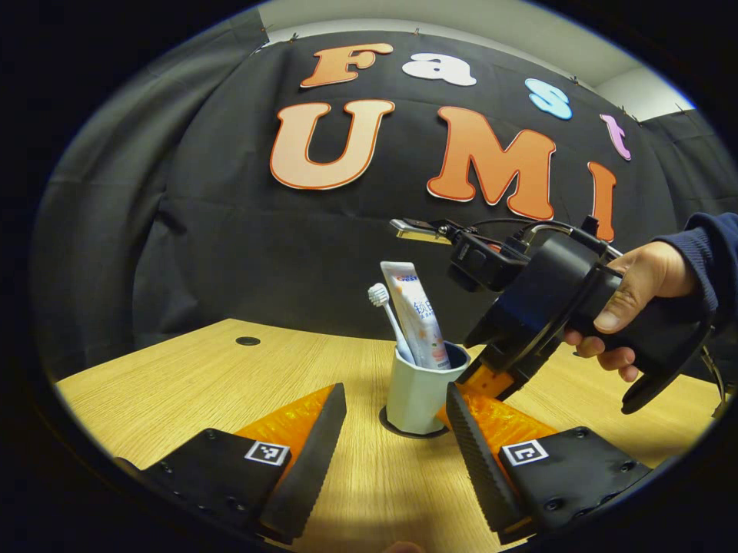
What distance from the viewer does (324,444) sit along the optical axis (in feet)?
0.297

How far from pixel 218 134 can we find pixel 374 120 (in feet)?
1.639

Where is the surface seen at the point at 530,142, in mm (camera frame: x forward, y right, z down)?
(530, 478, -483)

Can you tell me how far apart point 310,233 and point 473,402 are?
0.564m

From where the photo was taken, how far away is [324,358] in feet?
1.569

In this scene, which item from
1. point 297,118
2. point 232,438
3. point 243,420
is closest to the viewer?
point 232,438

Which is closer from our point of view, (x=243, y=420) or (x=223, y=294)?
(x=243, y=420)

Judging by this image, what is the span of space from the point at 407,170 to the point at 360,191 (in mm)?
131

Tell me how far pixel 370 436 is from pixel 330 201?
0.557 meters

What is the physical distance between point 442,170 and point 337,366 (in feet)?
1.882

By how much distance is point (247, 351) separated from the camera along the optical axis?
449mm

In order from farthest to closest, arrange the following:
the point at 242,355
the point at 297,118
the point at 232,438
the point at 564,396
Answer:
the point at 297,118
the point at 242,355
the point at 564,396
the point at 232,438

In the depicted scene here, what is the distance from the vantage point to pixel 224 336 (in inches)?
19.78

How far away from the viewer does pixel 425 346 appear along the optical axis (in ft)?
0.749

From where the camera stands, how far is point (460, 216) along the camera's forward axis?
1.896 feet

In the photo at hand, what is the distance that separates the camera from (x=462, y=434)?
0.093 m

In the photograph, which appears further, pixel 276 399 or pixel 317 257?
pixel 317 257

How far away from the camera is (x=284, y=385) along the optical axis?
0.343m

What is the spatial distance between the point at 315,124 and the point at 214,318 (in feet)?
2.289

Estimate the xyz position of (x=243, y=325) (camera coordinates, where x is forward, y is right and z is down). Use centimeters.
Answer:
(61.0, -35.3, 14.9)

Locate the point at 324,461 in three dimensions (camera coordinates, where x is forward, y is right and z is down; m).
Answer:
(0.084, -0.025, 0.098)

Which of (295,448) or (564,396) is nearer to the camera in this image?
(295,448)

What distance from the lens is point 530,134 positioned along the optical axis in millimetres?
526
